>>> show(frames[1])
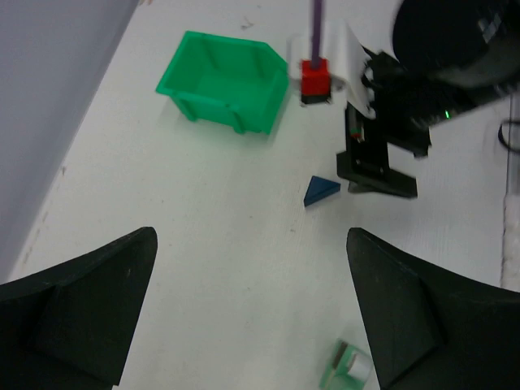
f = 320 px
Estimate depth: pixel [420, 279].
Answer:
0.082 m
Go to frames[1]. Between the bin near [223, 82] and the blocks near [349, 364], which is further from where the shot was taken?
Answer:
the bin
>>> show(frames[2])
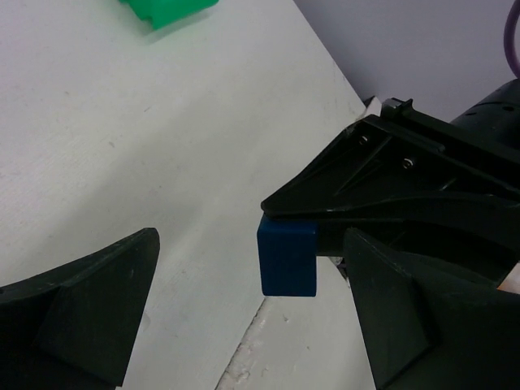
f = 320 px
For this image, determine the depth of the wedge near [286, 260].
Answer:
0.161 m
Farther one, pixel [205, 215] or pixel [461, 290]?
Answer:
pixel [205, 215]
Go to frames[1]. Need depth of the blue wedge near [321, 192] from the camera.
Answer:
0.436 m
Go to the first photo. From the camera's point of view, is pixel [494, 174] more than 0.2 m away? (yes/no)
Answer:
yes
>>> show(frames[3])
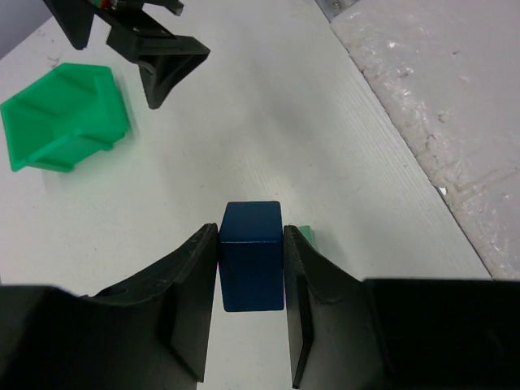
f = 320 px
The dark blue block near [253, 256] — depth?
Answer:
0.144 m
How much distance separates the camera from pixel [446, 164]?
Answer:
0.365 m
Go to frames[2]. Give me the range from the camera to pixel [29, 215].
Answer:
0.282 m
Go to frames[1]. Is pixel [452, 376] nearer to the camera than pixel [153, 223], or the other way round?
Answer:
pixel [452, 376]
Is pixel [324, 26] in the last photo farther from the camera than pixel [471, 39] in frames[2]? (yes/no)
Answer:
no
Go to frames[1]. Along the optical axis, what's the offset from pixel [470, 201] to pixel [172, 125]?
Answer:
0.121 m
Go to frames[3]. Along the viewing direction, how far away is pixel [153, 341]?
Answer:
0.068 m
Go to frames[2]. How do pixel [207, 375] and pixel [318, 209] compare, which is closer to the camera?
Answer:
pixel [318, 209]
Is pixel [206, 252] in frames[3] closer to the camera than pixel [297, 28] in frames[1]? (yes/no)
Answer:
yes
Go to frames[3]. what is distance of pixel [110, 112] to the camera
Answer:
0.479 m
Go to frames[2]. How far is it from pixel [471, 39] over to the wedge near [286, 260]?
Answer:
0.606 m
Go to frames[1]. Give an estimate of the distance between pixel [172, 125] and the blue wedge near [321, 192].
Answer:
0.290 m
